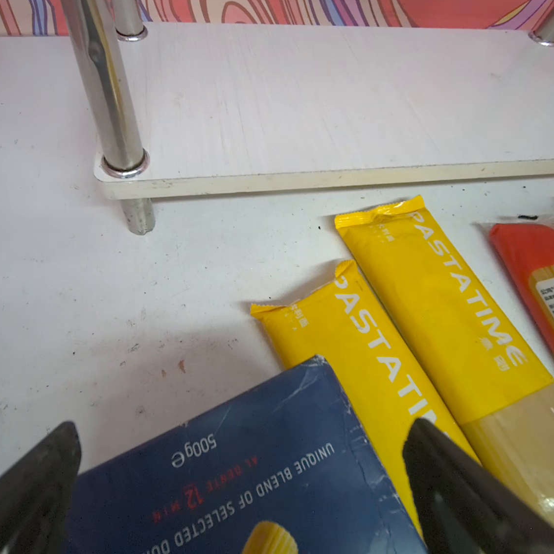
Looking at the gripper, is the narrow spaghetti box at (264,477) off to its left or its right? right
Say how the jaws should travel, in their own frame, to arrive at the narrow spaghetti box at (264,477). right 1.1 cm; down 4.7 cm; forward 1.9 cm
